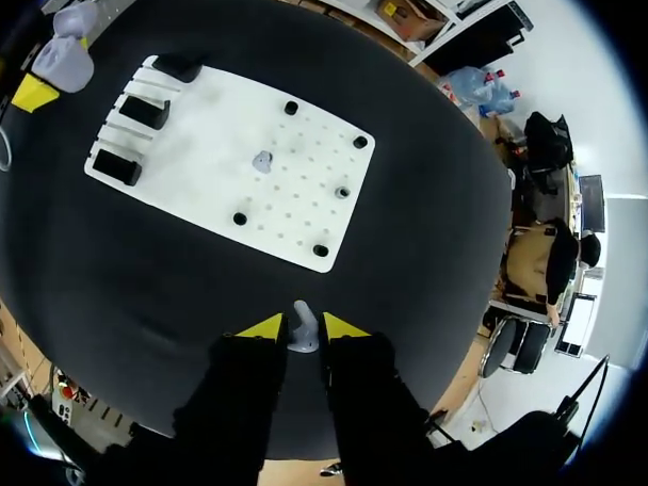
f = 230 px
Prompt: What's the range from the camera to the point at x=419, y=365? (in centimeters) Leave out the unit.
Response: 29.6

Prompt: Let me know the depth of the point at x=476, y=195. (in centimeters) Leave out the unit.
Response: 30.8

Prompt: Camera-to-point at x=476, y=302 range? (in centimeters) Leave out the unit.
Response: 33.4

